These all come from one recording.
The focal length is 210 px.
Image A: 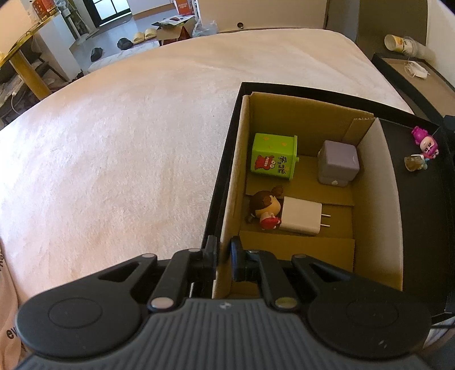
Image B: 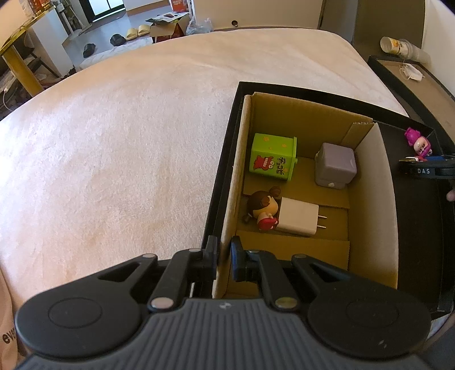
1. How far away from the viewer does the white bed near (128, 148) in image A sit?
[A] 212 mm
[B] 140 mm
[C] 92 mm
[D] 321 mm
[D] 321 mm
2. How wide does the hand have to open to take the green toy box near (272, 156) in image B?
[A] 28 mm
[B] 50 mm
[B] 50 mm
